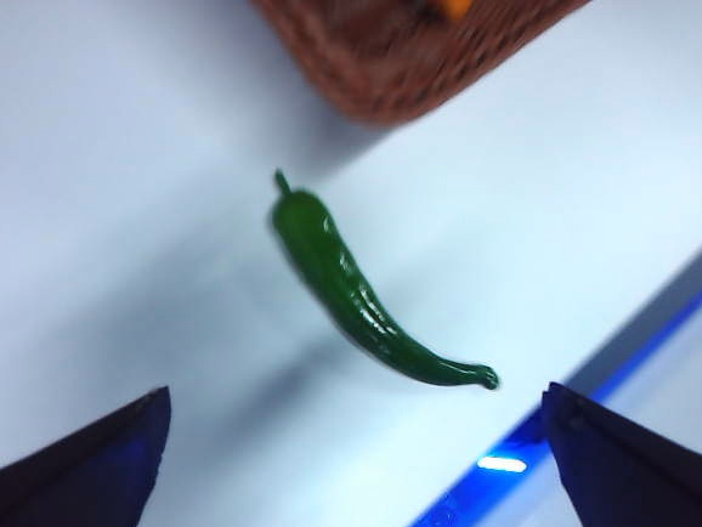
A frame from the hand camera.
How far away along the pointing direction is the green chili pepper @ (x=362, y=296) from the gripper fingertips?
172 millimetres.
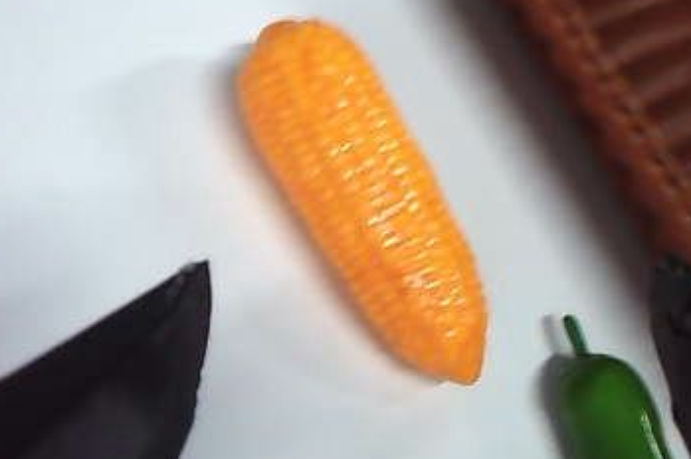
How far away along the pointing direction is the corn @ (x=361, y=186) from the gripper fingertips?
154 millimetres.
